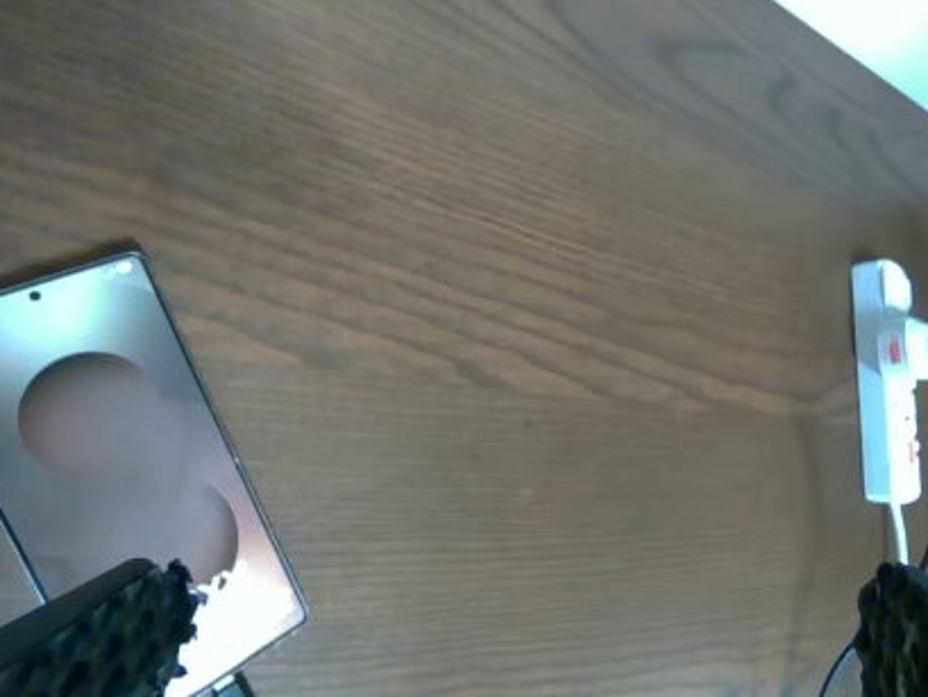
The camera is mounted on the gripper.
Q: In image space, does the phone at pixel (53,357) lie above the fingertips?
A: yes
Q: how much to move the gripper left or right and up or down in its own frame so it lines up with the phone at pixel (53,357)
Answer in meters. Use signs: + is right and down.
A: [-0.164, 0.044]
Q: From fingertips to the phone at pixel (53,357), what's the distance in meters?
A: 0.231
